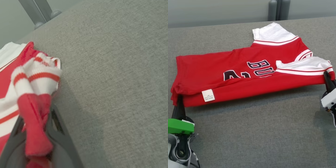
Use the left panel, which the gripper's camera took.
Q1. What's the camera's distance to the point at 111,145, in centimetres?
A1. 14.7 cm

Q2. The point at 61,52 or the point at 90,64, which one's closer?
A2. The point at 90,64

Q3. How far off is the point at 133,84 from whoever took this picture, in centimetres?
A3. 17.3 cm

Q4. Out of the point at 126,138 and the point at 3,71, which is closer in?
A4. The point at 126,138

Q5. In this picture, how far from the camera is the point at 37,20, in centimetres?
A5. 60.6 cm

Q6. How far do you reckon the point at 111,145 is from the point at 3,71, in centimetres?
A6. 17.5 cm

